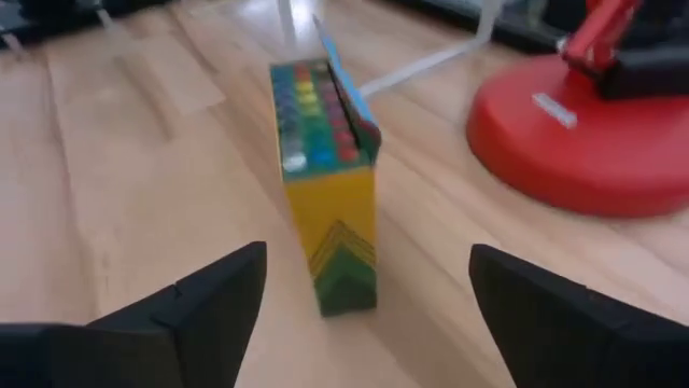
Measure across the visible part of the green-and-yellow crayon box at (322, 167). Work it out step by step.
Physical size ≈ 2.7 cm
Endpoints: (282, 172), (374, 162)
Size in pixels = √((374 − 282)² + (172 − 162)²) = 93 px
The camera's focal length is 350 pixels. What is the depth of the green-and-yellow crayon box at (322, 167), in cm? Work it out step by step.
Depth = focal length × physical size / size in pixels = 350 × 2.7 / 93 = 10.2 cm
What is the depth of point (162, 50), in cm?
39.7
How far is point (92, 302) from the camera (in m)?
0.19
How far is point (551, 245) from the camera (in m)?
0.19
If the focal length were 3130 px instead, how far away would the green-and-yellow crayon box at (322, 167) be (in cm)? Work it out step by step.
Depth = focal length × physical size / size in pixels = 3130 × 2.7 / 93 = 90.9 cm
